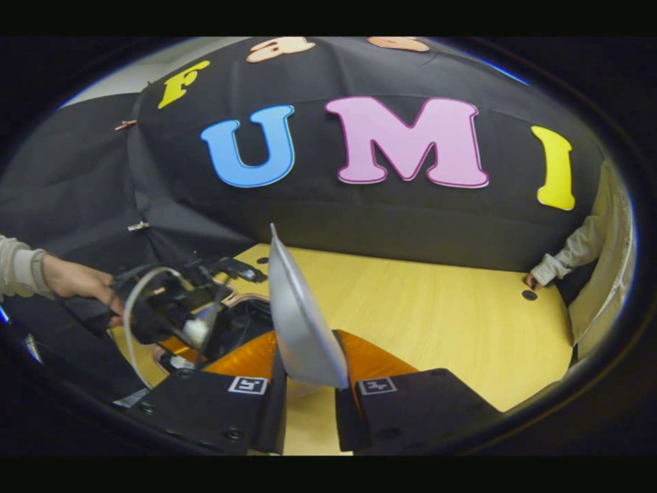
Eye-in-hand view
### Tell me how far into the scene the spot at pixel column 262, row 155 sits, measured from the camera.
About 56.2 cm

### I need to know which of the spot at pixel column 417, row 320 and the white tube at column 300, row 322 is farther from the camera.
The spot at pixel column 417, row 320

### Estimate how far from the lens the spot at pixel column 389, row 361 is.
About 9.6 cm

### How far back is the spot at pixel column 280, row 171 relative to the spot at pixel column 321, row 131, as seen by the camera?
About 10.0 cm

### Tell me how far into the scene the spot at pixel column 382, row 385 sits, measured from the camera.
About 7.1 cm

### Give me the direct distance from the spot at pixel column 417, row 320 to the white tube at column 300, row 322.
About 42.8 cm

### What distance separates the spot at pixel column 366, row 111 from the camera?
About 41.8 cm

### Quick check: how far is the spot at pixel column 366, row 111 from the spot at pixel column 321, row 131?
About 12.9 cm

